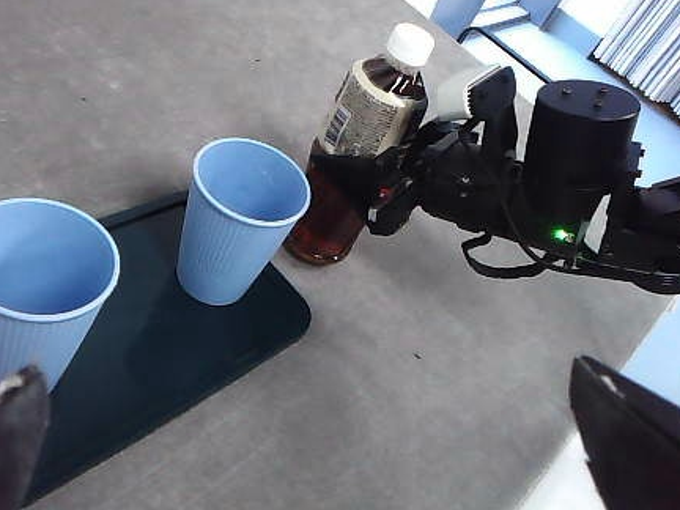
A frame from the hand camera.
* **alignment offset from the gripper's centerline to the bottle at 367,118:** Right 4.1 cm and down 5.0 cm
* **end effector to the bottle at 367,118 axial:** 41.2 cm
